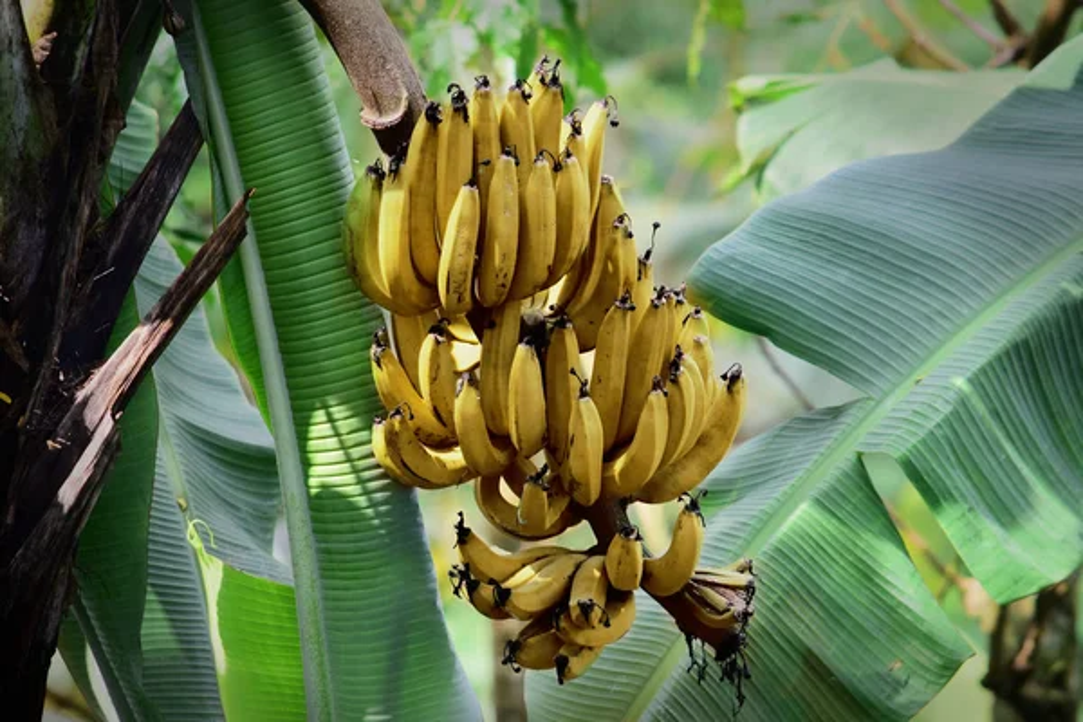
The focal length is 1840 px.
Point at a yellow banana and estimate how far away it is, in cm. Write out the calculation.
Location: (425, 194)
Edges: (425, 282), (430, 101)
Size in the image = sqrt((430 - 425)**2 + (282 - 101)**2) = 181 px
True size ~ 16.1 cm
Distance from the camera = focal length * true size / size in the image = 1840 * 16.1 / 181 = 163.7 cm
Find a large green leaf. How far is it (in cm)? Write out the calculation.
Location: (852, 118)
Edges: (737, 143), (1022, 78)
Size in the image = sqrt((1022 - 737)**2 + (143 - 78)**2) = 292 px
True size ~ 40.1 cm
Distance from the camera = focal length * true size / size in the image = 1840 * 40.1 / 292 = 252.7 cm
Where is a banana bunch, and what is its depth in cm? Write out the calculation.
Location: (538, 361)
Edges: (457, 85), (614, 638)
Size in the image = sqrt((614 - 457)**2 + (638 - 85)**2) = 575 px
True size ~ 51.2 cm
Distance from the camera = focal length * true size / size in the image = 1840 * 51.2 / 575 = 163.8 cm
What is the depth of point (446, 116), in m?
1.609
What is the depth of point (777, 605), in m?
1.867
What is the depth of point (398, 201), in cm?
163.6
